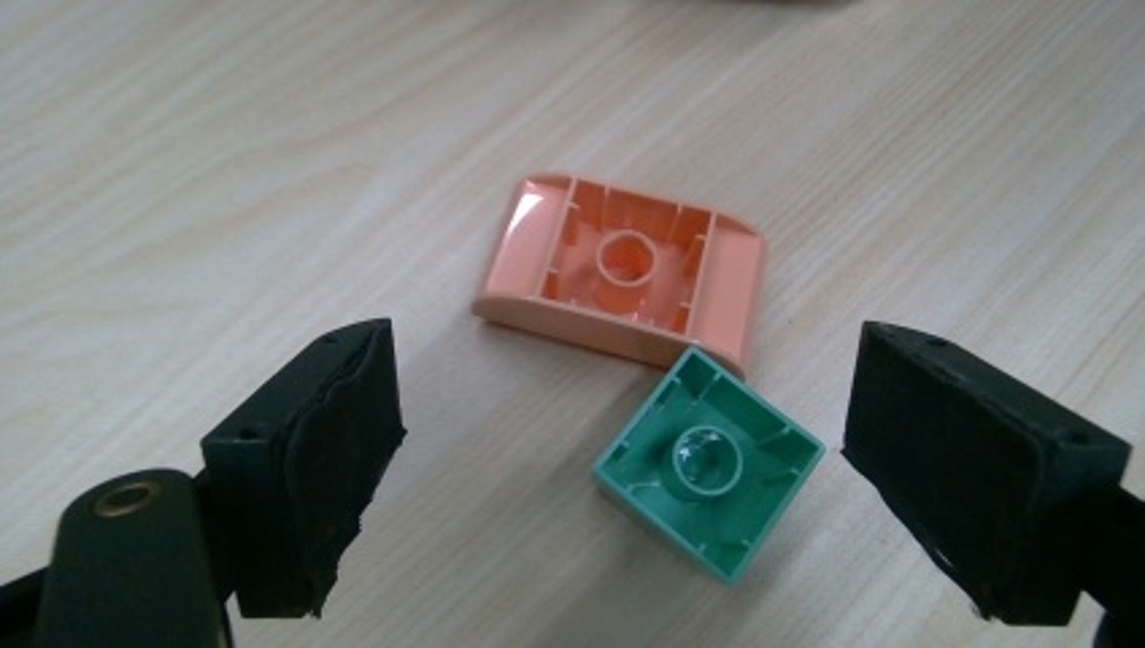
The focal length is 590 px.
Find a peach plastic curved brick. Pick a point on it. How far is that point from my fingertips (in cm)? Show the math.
Where the fingertips would meet: pixel (625, 357), depth ~ 11.2 cm
Peach plastic curved brick: pixel (625, 276), depth ~ 13.0 cm
Forward = object depth - fingertip depth = 13.0 - 11.2 = 1.8 cm
Right of the fingertips ~ 0.2 cm
Down from the fingertips ~ -1.7 cm
Straight-line distance = sqrt(forward**2 + right**2 + down**2) = sqrt(1.8**2 + 0.2**2 + (-1.7)**2) = 2.5 cm
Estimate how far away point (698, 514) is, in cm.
11.1
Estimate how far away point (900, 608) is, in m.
0.121
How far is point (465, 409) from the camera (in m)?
0.135
